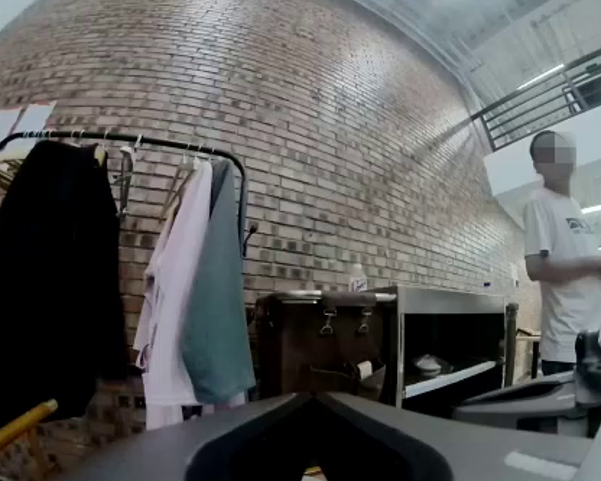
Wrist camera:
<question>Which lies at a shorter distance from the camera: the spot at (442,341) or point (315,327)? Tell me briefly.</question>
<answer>Point (315,327), I think.</answer>
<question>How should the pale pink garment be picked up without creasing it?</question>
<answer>Lift it by its hanger.</answer>
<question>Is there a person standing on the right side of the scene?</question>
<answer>Yes, a person is standing on the right.</answer>
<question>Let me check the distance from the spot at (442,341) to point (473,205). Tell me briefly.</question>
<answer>Best guess: 167.9 centimetres.</answer>
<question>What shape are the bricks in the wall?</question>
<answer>The bricks are rectangular.</answer>
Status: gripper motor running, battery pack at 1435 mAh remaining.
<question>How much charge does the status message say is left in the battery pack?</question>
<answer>The battery pack has 1435 mAh remaining.</answer>
